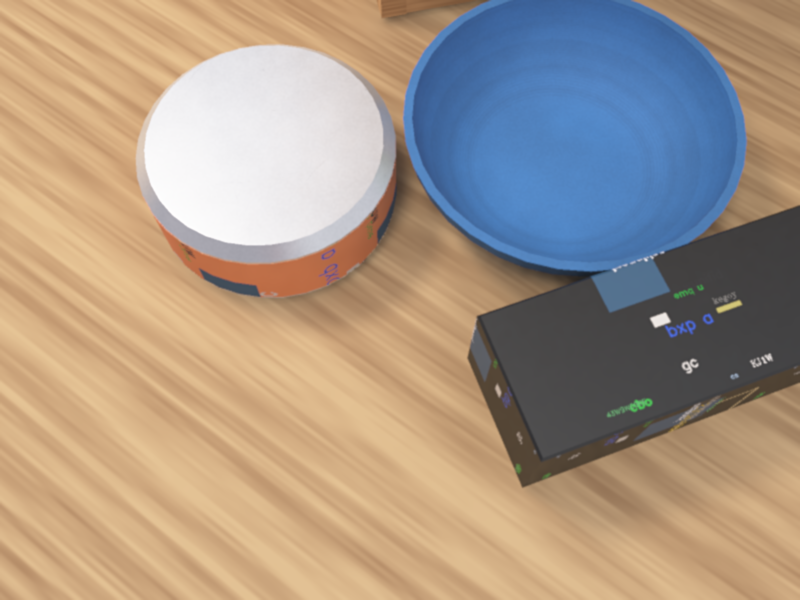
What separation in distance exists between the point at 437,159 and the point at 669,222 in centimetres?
8.2

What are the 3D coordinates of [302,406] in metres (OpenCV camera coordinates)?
(-0.032, 0.034, 0.263)

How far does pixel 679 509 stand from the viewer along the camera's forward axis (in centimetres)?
25.0

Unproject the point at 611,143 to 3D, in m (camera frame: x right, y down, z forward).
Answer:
(0.078, -0.058, 0.299)

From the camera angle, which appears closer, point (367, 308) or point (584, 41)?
point (367, 308)

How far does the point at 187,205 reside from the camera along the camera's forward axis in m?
0.252

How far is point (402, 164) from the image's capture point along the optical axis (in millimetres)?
300

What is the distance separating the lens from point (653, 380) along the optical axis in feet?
0.743

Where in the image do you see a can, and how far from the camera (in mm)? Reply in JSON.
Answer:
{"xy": [270, 169], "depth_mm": 258}

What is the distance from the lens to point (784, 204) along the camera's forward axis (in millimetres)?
293

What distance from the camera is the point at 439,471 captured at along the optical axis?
0.834ft

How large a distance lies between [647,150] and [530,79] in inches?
2.01

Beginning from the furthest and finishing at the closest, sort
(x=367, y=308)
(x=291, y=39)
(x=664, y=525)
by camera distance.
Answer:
(x=291, y=39)
(x=367, y=308)
(x=664, y=525)

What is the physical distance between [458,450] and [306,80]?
132 mm

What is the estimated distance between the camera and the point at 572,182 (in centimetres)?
29.2

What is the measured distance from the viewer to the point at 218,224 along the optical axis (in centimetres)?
25.0

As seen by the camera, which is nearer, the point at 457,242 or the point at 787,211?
the point at 787,211

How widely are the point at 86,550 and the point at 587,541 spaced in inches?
5.96
